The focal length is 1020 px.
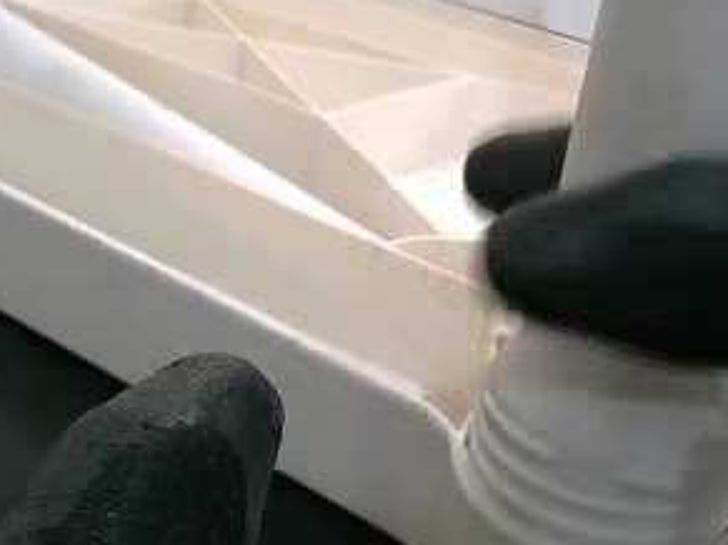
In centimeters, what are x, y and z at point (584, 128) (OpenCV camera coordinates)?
(3.5, -2.3, 15.9)

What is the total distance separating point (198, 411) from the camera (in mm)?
86

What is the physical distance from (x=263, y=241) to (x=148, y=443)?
12.5cm

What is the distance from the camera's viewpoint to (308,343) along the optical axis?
19.3 centimetres

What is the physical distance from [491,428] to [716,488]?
0.040m

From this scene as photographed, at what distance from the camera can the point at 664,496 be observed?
0.167 metres

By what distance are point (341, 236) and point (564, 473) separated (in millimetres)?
61

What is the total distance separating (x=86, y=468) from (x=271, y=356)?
12.1 cm

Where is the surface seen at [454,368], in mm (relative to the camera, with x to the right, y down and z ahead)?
(18, 19, 198)

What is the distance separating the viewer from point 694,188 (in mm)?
132

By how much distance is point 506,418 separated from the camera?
6.92 inches

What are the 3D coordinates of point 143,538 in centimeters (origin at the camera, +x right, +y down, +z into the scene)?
(-1.4, 1.8, 7.2)

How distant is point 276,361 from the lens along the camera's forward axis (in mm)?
197

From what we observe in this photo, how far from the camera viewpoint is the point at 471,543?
0.186 m

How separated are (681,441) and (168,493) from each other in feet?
0.359

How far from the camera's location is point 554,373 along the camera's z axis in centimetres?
16.7

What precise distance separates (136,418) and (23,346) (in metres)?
0.195

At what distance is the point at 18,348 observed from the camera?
0.265 m
